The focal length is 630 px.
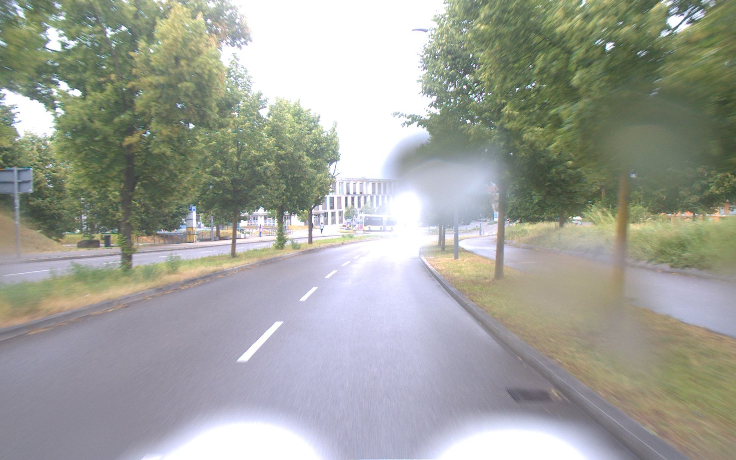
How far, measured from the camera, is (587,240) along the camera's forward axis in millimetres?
24995

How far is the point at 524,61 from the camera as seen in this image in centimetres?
901

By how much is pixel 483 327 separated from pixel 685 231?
10877mm

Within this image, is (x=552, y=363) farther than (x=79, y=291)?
No

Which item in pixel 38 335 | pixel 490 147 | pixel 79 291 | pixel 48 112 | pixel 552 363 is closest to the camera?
pixel 552 363

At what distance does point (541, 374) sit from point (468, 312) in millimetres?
4929

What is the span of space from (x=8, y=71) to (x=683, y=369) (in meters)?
8.86

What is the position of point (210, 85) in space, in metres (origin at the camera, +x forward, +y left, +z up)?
(13.62, 3.41, 2.98)

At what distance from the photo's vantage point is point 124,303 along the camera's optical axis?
11.9m

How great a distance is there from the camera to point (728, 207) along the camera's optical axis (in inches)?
831

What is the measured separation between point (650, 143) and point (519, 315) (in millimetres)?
4149

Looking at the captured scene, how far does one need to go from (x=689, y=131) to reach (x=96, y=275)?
40.8 feet

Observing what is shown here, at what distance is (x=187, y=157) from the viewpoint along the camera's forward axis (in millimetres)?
17571

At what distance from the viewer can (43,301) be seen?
1084 cm

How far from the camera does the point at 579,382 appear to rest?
5.90m

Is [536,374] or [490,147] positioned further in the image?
[490,147]

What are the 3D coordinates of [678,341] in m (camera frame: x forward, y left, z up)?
(7.58, -3.75, -1.28)

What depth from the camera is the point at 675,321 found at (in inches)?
348

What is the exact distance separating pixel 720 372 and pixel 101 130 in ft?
44.1

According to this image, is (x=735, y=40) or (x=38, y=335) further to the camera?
(x=38, y=335)

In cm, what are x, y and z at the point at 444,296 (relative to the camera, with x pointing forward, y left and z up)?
(1421, -173, -142)

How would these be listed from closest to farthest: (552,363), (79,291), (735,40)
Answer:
(735,40), (552,363), (79,291)

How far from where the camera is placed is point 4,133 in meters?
8.77
